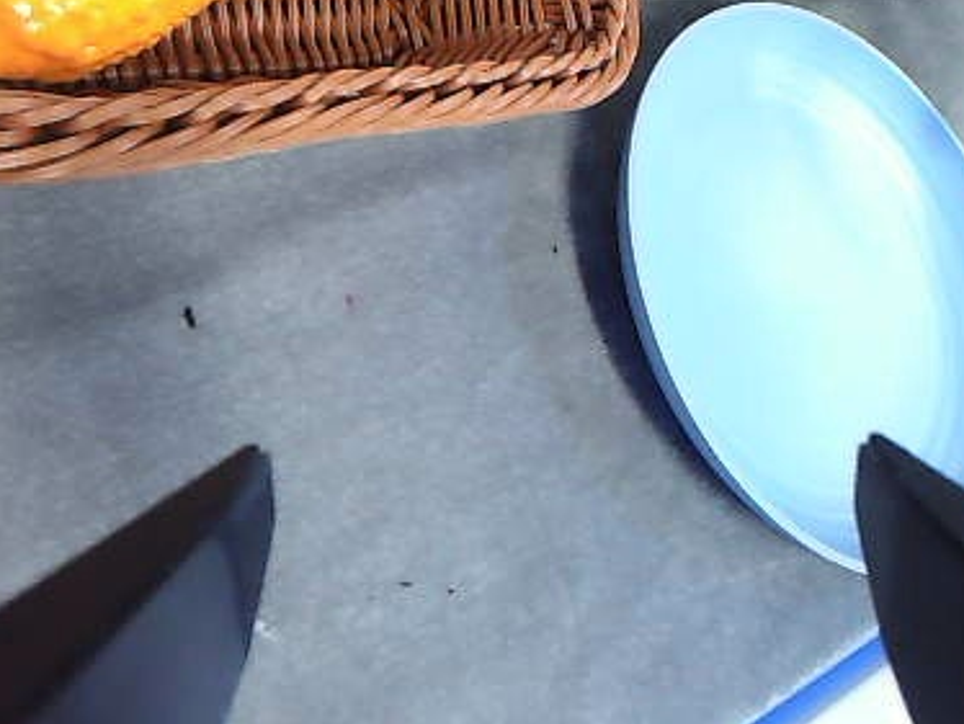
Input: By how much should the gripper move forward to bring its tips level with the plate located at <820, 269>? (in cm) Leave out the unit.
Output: 28.9
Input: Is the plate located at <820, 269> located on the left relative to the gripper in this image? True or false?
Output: False
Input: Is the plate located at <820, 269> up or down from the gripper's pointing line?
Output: down
